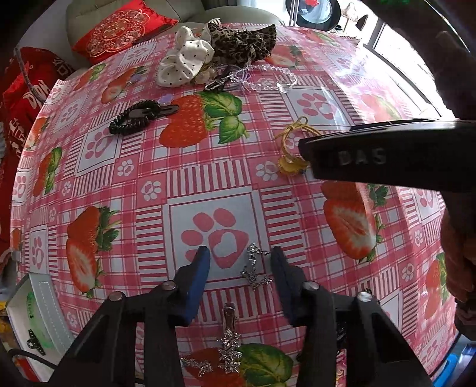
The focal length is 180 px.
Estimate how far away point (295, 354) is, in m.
0.10
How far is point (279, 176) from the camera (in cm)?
14.4
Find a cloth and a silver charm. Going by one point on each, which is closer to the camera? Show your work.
Cloth: at (240, 48), depth ≈ 17.0 cm
Silver charm: at (250, 276), depth ≈ 12.2 cm
Compare the depths: 12.2 < 17.0
Answer: silver charm
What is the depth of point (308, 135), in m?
0.16
